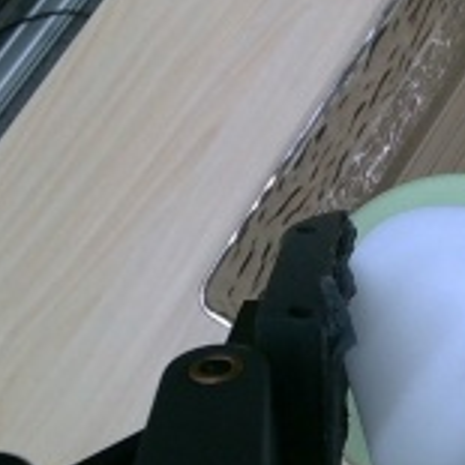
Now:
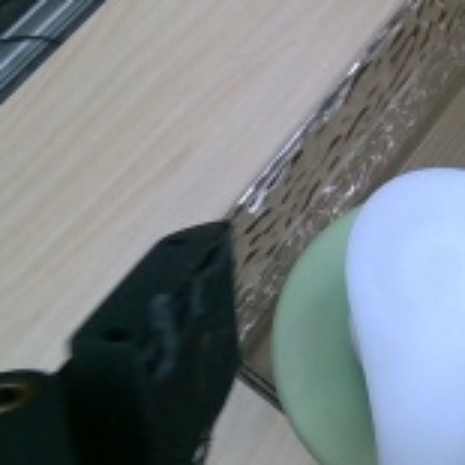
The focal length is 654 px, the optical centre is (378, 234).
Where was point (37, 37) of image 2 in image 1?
[62, 11]
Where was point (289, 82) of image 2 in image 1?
[309, 48]
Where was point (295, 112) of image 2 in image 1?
[318, 79]
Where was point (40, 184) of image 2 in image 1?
[76, 176]
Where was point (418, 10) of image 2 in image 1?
out of view
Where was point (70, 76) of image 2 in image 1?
[91, 64]
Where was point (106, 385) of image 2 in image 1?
on the gripper
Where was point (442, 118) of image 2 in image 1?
out of view
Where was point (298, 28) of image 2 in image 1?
out of view
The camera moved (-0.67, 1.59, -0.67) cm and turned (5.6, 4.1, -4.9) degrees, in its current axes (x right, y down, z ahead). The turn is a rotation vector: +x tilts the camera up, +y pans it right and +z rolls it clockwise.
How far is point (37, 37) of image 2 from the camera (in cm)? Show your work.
Match in image 1: (62, 11)
Lens distortion: small
With the camera's turn undone = (62, 11) rotated by (-5.6, -4.1, 4.9) degrees = (31, 45)
Disparity in y = 45 − 37 = 8 px, too small to triangulate
Depth by eye ≈ 115.4 cm
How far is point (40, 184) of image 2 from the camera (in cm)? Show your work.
Match in image 1: (76, 176)
Lens distortion: small
With the camera's turn undone = (76, 176) rotated by (-5.6, -4.1, 4.9) degrees = (23, 211)
Disparity in y = 211 − 184 = 27 px
Pixels from centre = 211 − 234 = -23 px
Depth = (focal length × move down − pixels from centre × move ahead) ÷ disparity = (654 × 1.59 − (-23) × (-0.67)) ÷ 27 = (1039.86 − 15.41) ÷ 27 = 1024.45 ÷ 27 = 37.9 cm
